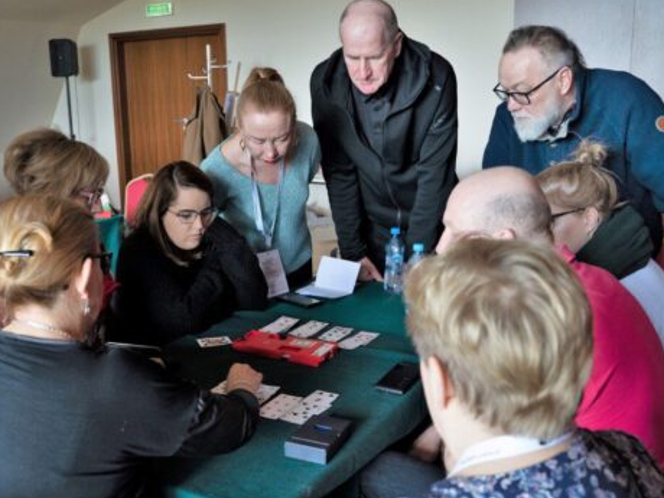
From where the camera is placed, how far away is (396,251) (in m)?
2.82

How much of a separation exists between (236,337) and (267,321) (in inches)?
6.7

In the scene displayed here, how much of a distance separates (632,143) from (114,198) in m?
6.67

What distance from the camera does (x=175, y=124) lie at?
760 centimetres

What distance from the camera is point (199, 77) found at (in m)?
7.13

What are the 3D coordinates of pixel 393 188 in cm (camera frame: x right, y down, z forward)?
(24, -24, 284)

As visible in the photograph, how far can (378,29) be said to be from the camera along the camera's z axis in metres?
2.37

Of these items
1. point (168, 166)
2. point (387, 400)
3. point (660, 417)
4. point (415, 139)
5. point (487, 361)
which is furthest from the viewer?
point (415, 139)

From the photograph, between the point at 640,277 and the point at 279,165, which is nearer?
the point at 640,277

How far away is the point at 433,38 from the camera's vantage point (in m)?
5.83

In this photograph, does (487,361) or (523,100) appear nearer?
(487,361)

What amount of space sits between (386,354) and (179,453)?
78 centimetres

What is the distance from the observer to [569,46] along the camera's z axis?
2.35 metres

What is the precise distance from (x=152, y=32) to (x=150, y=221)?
568 cm

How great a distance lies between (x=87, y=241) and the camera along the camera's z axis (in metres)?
1.34

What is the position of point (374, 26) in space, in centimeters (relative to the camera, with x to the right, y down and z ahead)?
(14, -73, 236)

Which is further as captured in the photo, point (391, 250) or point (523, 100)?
point (391, 250)

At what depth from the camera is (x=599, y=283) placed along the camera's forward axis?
1.48m

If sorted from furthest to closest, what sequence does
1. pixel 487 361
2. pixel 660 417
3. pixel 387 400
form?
pixel 387 400, pixel 660 417, pixel 487 361

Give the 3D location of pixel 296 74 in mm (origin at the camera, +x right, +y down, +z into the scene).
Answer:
(-325, -1597, 6568)

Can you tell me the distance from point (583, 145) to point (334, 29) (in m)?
4.42

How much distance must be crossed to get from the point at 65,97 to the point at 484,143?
4.85 meters

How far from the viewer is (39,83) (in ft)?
24.9
